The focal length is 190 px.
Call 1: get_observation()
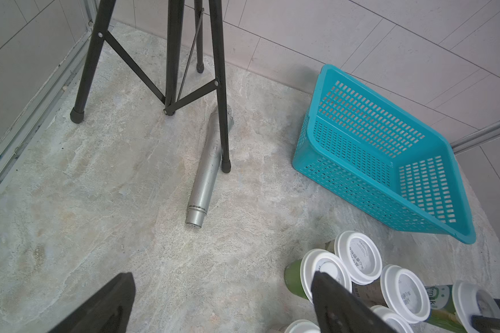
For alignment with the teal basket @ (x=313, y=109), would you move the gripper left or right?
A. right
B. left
A. right
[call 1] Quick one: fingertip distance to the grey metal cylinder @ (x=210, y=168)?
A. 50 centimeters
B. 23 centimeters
B. 23 centimeters
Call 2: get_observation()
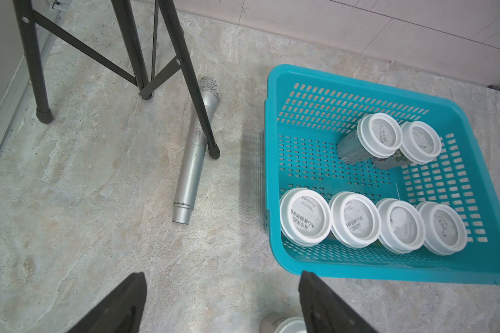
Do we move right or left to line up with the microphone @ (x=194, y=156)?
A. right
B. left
B. left
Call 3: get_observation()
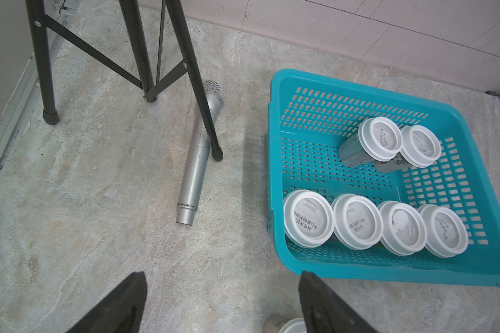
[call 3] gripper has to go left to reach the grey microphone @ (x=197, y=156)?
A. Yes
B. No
A. Yes
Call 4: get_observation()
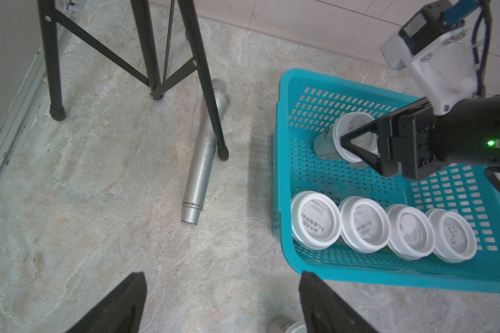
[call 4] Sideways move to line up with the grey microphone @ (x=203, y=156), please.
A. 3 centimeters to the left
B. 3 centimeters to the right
A. 3 centimeters to the left
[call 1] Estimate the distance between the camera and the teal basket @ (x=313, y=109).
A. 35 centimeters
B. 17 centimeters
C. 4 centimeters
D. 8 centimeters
A. 35 centimeters
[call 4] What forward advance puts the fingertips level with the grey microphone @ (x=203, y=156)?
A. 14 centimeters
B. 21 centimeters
B. 21 centimeters
